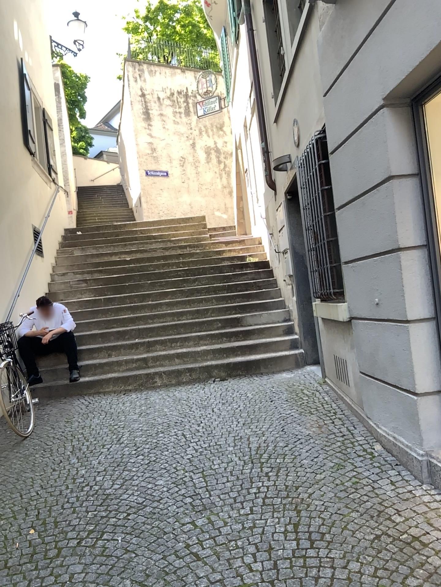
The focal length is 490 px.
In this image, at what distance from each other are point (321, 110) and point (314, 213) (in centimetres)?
84

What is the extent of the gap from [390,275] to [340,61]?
148 centimetres

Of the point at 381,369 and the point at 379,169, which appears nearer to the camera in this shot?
the point at 379,169

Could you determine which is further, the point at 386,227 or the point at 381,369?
the point at 381,369

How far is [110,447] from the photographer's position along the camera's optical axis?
381 centimetres

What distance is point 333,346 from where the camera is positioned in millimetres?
4305

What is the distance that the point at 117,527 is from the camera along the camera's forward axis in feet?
8.54

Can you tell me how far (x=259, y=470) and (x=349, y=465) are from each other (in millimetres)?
552

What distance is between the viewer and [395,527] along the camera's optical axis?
89.5 inches

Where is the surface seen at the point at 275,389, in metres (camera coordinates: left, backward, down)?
(-0.55, -4.93, 0.99)

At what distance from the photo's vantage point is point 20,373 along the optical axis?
458 centimetres

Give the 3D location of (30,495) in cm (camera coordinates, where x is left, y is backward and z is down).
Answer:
(121, -309, 128)

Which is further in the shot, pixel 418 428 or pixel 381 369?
pixel 381 369

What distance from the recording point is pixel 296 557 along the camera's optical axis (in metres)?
2.16

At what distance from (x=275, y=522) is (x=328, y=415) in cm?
161

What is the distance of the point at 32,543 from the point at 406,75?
3025mm

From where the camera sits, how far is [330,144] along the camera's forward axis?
3537 millimetres

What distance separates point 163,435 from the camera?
3938 millimetres

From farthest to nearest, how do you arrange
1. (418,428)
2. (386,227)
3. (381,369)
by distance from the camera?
(381,369) > (386,227) > (418,428)

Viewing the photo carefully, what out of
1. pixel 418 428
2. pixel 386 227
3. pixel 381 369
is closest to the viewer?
pixel 418 428

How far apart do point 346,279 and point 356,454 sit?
119 centimetres

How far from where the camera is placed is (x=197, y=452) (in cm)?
353

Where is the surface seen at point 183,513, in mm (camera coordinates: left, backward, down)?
(204, -2660, 1204)
